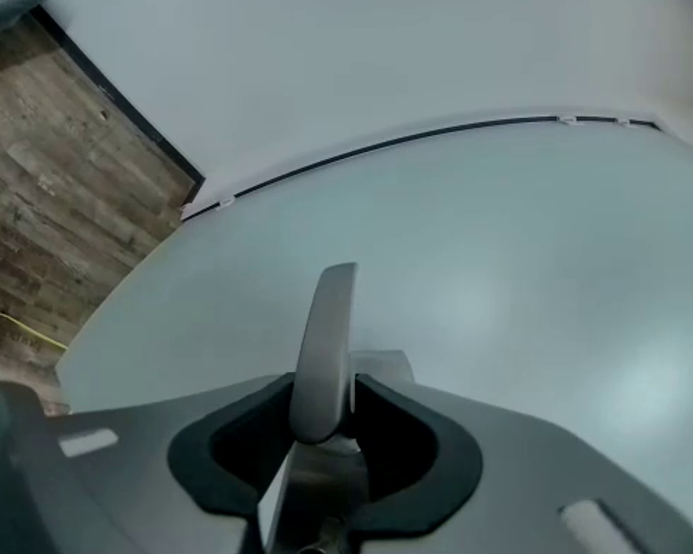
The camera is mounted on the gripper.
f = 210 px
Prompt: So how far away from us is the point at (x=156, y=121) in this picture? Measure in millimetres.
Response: 609 millimetres

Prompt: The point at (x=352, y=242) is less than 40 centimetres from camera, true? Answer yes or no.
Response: No

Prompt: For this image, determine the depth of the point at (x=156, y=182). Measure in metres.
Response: 0.704 metres

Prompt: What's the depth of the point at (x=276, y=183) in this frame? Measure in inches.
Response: 27.2 inches

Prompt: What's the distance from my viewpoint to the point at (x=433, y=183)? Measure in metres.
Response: 0.487 metres

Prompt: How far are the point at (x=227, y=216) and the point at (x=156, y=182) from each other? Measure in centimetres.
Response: 44.7 centimetres

